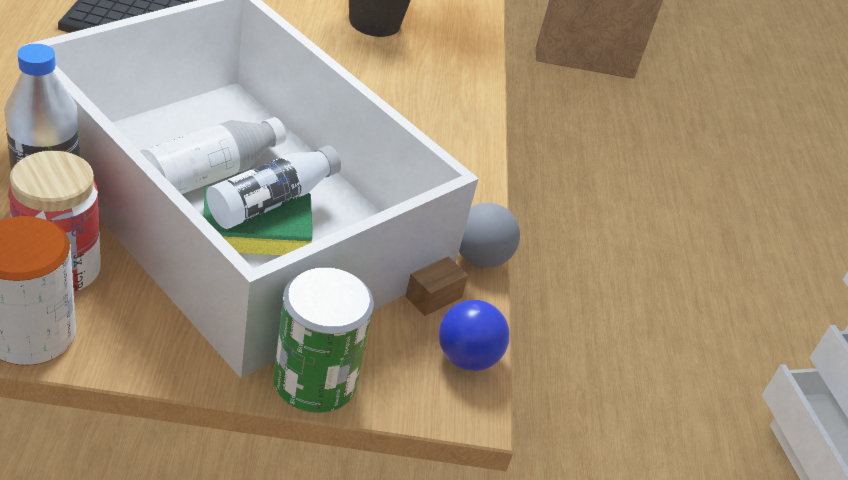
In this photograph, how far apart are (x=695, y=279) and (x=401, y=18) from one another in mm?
1433

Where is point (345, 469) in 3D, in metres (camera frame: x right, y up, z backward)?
(-0.148, -0.433, -1.974)

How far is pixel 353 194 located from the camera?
44.10 inches

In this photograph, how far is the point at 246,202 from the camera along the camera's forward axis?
988 millimetres

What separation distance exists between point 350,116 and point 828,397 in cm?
148.1

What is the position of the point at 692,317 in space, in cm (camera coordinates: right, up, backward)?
(63.0, -18.2, -245.5)

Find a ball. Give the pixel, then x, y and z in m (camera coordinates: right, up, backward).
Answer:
(489, 235), at (0.064, 0.004, -1.029)

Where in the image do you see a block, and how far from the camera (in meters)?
[436,285], 0.998 meters

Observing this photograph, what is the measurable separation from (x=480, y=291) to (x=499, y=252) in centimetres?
4.5

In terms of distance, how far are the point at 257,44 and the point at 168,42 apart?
3.94 inches

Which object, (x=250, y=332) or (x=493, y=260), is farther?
(x=493, y=260)

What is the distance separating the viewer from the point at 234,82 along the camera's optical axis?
122.9cm

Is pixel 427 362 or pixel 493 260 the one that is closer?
pixel 427 362

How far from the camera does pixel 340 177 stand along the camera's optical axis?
113.7 centimetres

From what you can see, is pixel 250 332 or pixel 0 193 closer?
pixel 250 332

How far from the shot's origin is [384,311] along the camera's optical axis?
3.298 feet

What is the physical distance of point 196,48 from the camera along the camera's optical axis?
1156 mm

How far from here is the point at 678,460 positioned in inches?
83.91

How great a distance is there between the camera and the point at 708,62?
3.359 meters
